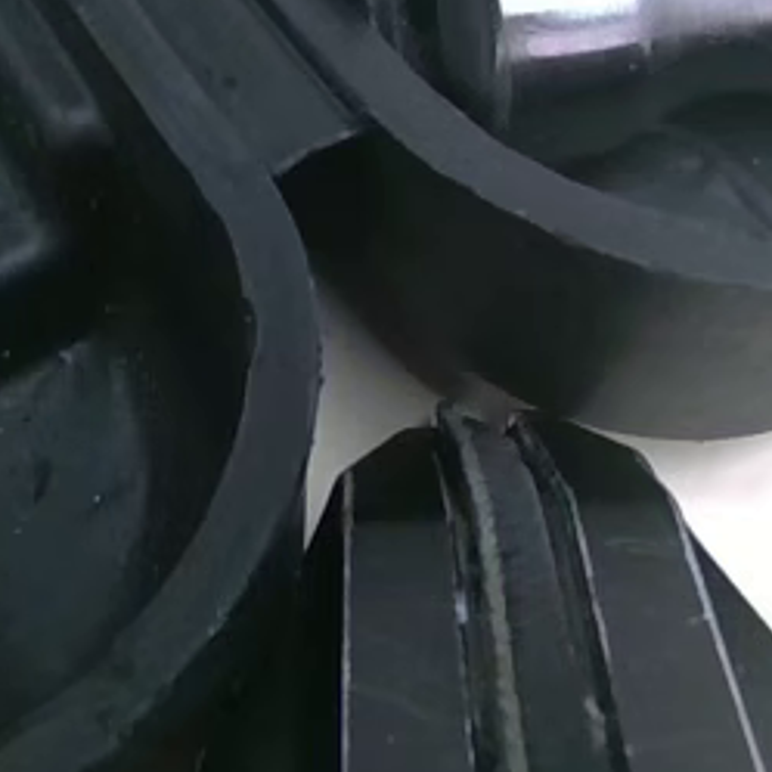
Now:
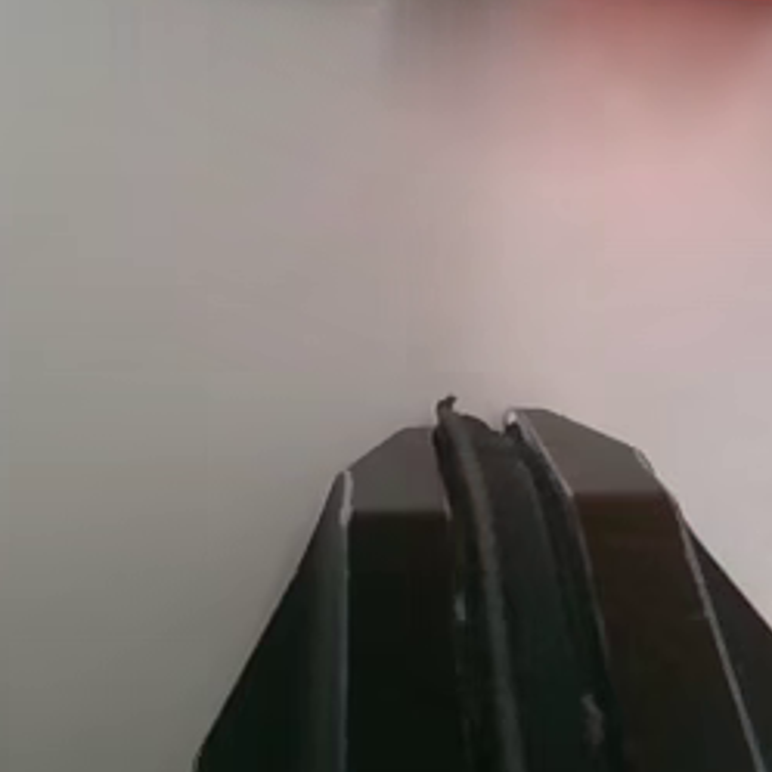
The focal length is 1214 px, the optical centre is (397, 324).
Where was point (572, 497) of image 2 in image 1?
on the gripper
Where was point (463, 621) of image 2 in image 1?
on the gripper
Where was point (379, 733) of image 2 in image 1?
on the gripper
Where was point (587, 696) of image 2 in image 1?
on the gripper
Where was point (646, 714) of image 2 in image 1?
on the gripper
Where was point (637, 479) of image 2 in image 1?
on the gripper
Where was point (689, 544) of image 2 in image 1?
on the gripper
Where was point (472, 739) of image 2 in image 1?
on the gripper
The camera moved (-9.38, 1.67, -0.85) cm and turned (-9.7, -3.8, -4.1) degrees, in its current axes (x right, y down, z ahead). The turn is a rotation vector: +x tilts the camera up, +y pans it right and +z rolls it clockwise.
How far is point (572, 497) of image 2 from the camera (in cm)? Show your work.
Match in image 1: it moves with the camera, so can't triangulate
Depth by eye ≈ 7.0 cm
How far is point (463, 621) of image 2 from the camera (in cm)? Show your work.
Match in image 1: it moves with the camera, so can't triangulate
Depth by eye ≈ 6.6 cm
